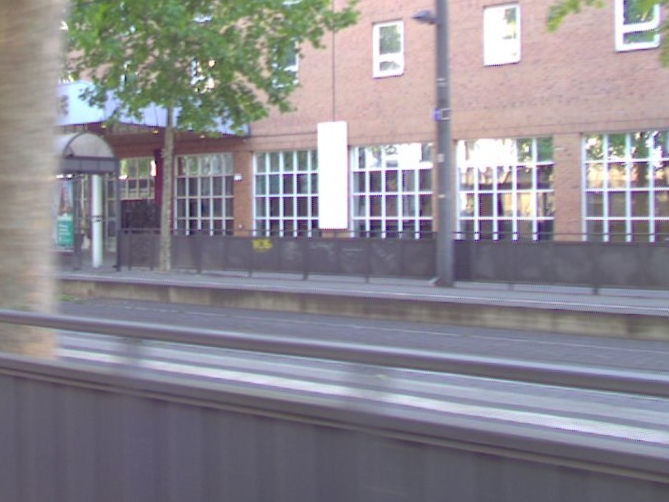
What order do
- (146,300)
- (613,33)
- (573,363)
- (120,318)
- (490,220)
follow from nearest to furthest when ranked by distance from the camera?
(573,363) → (120,318) → (146,300) → (613,33) → (490,220)

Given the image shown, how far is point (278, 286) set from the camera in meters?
18.4

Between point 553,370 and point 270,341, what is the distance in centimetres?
368

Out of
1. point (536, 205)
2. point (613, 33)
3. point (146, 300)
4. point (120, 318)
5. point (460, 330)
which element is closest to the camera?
point (460, 330)

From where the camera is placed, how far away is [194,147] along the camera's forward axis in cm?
3747

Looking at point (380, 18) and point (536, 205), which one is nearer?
point (380, 18)

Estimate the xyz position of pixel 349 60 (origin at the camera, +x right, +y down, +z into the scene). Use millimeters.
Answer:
(458, -6211, 33699)

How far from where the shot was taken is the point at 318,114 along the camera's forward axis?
34.4 meters

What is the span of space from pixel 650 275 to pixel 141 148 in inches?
1026

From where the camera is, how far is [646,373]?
1045cm

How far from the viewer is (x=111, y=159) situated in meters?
22.8

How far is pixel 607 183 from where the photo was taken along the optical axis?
2962 cm

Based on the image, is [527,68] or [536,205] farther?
[536,205]

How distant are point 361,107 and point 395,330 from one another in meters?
20.0

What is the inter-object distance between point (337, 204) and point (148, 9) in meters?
14.0

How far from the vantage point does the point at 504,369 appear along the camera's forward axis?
10672mm

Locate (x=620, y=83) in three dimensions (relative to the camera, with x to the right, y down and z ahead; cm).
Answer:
(777, -454, 2909)

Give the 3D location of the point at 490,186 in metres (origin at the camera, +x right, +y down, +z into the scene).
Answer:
(5.54, -2.34, 37.73)

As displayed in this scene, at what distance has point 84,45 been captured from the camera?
1916cm

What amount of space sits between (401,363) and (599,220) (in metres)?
20.0

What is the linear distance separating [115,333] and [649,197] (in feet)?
75.8

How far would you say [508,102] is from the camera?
101ft

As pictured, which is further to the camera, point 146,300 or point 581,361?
point 146,300
